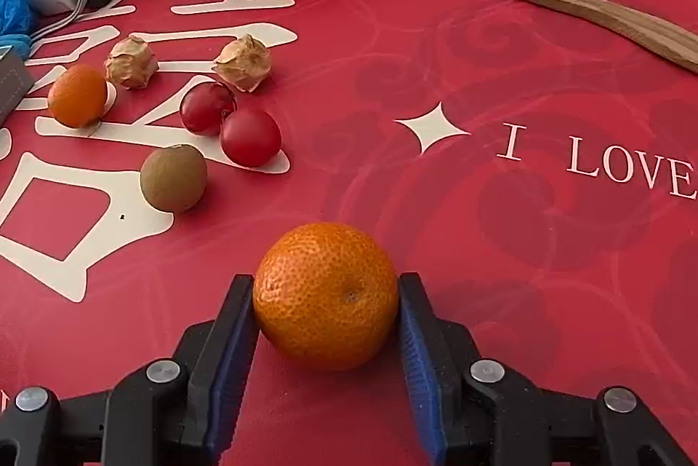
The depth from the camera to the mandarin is 10.0 cm.
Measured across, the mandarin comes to 3.5 cm.
